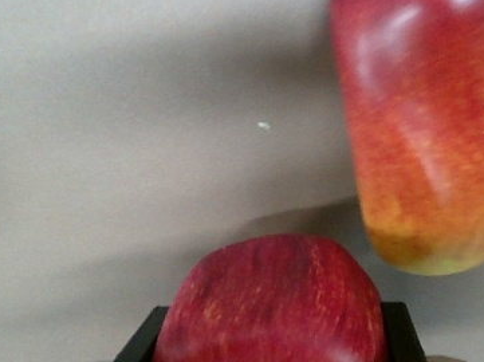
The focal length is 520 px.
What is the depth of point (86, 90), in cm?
17.1
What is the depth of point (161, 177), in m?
0.181
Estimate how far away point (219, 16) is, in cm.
16.5
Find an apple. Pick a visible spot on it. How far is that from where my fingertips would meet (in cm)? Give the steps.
Where the fingertips would meet: at (279, 328), depth ≈ 16.4 cm
Apple: at (271, 341), depth ≈ 11.9 cm
Forward = object depth - fingertip depth = 11.9 - 16.4 = -4.5 cm
Right of the fingertips ≈ 0.1 cm
Down from the fingertips ≈ -1.4 cm
Total distance = √(forward² + right² + down²) = √((-4.5)² + 0.1² + (-1.4)²) = 4.7 cm
